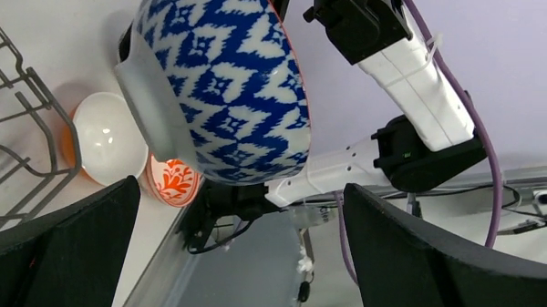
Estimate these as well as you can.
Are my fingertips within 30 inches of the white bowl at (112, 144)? yes
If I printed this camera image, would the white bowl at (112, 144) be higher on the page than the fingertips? yes
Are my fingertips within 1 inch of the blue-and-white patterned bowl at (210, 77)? no
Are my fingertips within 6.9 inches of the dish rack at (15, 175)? no
